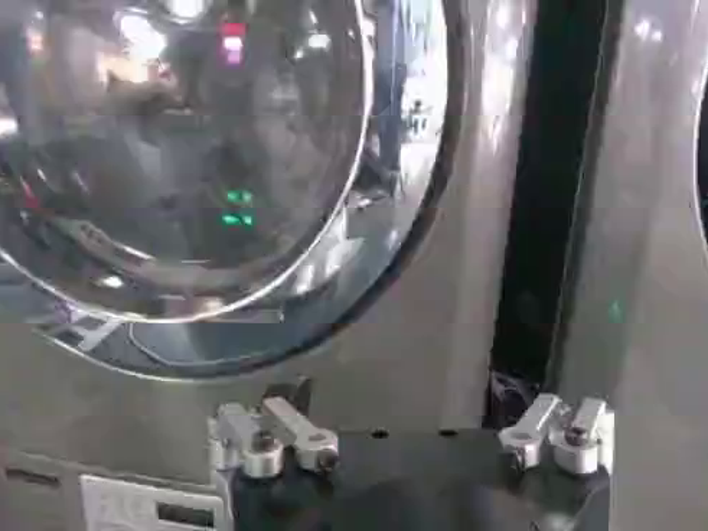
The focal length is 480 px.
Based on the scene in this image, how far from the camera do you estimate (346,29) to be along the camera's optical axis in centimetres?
44.3

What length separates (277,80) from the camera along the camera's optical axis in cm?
48.4

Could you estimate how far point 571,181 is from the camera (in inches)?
17.80

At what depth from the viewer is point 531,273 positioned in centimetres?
47.9

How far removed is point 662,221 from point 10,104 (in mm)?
688

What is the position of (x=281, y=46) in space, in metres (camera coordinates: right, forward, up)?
(-0.070, 0.474, 0.213)

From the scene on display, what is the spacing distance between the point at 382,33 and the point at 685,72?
263mm

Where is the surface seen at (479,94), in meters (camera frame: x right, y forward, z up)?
(0.115, 0.431, 0.155)

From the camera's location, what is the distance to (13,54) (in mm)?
536

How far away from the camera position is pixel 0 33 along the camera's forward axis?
1.751ft

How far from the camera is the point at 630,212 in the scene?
1.376ft

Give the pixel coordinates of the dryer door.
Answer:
(149,146)

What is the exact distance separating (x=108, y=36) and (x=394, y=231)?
0.351 meters

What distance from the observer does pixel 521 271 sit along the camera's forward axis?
1.577ft

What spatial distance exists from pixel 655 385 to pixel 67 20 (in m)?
0.692
